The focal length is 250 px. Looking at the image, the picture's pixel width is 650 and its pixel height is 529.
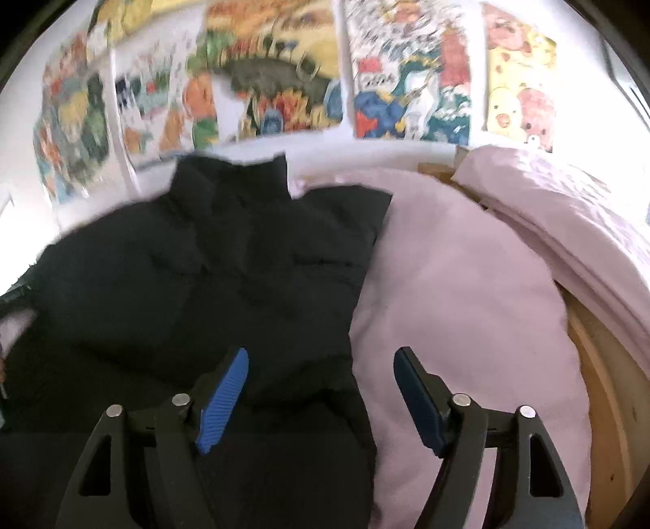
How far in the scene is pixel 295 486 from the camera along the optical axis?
0.102m

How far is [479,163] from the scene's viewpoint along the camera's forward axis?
30.0 cm

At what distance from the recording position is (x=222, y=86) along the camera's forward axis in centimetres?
35.5

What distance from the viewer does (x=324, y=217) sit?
0.246 metres

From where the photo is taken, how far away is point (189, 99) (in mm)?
362

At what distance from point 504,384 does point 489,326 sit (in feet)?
0.150

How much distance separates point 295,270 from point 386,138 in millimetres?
392

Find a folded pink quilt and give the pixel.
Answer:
(568, 212)

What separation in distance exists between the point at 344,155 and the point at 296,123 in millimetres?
119

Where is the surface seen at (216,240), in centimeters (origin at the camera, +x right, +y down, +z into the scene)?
(-11.8, -4.9, 26.2)

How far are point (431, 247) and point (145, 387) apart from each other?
282 millimetres

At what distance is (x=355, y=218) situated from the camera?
24.1 cm

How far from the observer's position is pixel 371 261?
0.794ft

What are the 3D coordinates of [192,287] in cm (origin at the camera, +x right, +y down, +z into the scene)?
(-12.0, 0.4, 21.2)

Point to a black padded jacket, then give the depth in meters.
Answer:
[211, 277], 0.220 meters

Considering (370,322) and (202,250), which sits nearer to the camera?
(370,322)

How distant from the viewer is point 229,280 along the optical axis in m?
0.219

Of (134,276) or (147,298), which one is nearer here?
(147,298)

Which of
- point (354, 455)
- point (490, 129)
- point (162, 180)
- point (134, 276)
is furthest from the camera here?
point (162, 180)

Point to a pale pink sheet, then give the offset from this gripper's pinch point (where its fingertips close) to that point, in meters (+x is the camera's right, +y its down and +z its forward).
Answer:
(467,293), offset (0.116, -0.029, 0.045)
